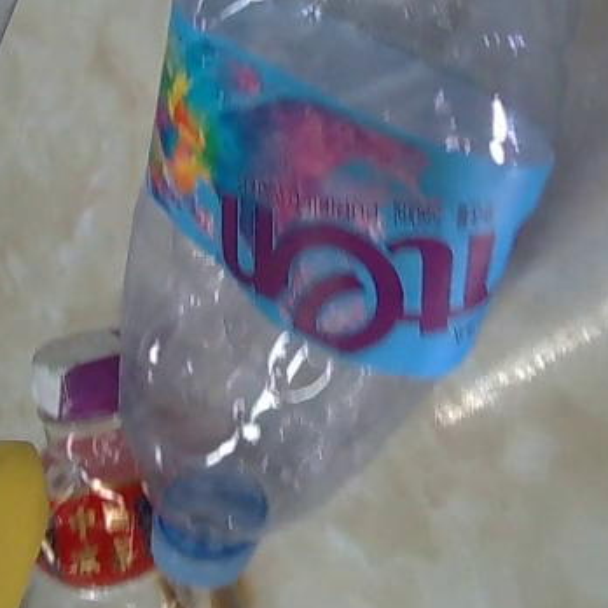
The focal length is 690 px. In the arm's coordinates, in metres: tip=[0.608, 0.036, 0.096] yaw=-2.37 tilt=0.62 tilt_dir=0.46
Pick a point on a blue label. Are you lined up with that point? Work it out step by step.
Blue label: at (343, 243)
Going straight down, the gripper lands at: (571, 294)
Offset right in the picture ≈ -0.024 m
Offset up in the picture ≈ 0.022 m
Picture right, in the arm's axes = (cos(yaw), sin(yaw)) = (cos(-2.37), sin(-2.37)) = (-0.717, -0.697)
Picture up, in the arm's axes = (-sin(yaw), cos(yaw)) = (0.697, -0.717)
Move = offset right * picture right + offset up * picture up = -0.024 * (-0.717, -0.697) + 0.022 * (0.697, -0.717) = (0.033, 0.001) m
Target = tip + move = (0.608, 0.036) + (0.033, 0.001) = (0.641, 0.037) m
Distance to move = sqrt(0.033^2 + 0.001^2) = 0.033 m
Lined up (within 0.02 m)? 0.033 >= 0.02, so no
